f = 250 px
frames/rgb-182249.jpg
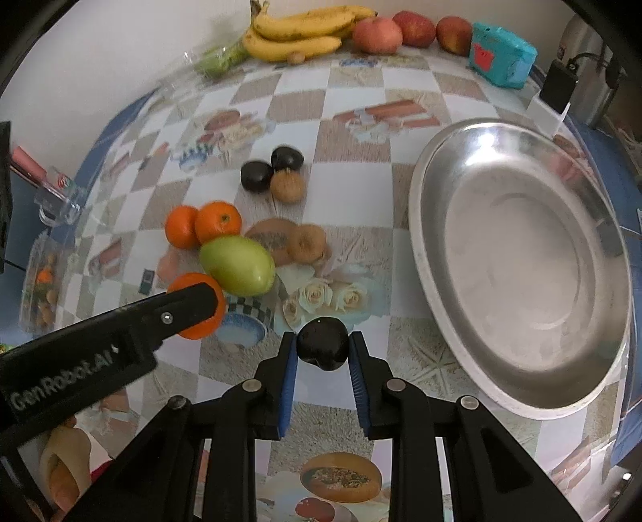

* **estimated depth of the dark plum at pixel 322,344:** 0.113 meters
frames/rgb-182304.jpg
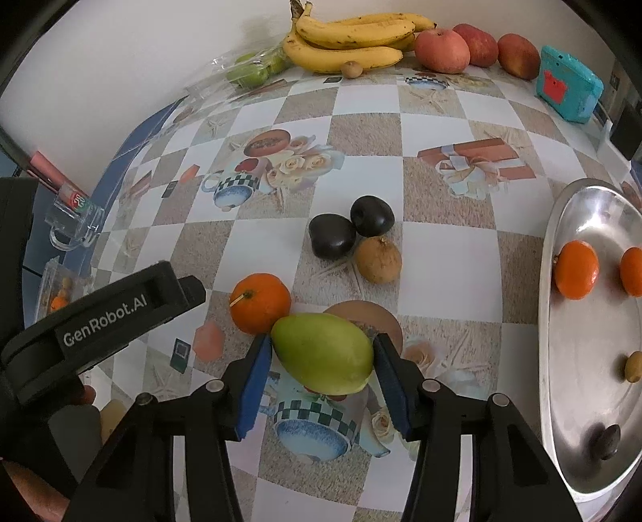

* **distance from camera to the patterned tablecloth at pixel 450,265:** 0.134 meters
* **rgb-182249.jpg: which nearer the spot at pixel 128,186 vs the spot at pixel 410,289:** the spot at pixel 410,289
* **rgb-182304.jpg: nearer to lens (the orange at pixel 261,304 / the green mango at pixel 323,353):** the green mango
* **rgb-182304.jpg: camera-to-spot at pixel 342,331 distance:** 0.106 meters
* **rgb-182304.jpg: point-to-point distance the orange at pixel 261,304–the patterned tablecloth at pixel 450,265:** 0.112 meters
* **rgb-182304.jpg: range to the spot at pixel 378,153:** 0.176 meters
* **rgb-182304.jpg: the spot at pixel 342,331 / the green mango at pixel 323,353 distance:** 0.013 meters
